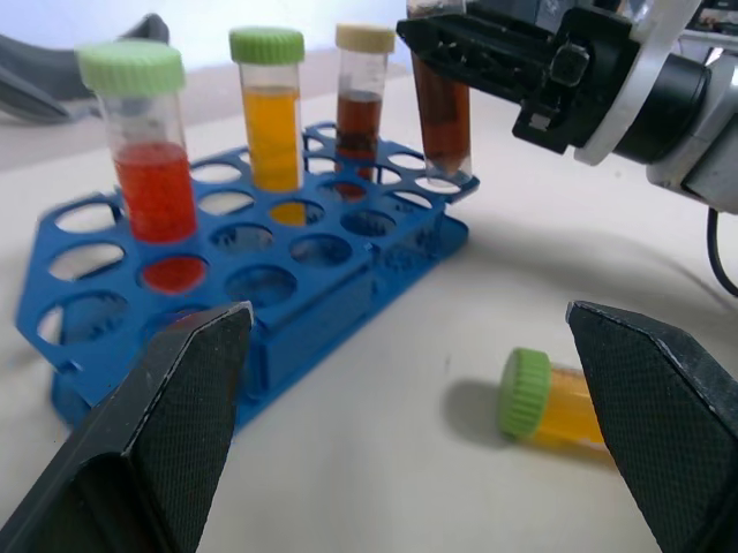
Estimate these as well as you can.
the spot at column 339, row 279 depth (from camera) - 0.19 m
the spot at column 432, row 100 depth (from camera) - 0.24 m
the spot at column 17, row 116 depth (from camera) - 0.40 m
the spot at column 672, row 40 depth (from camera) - 0.17 m
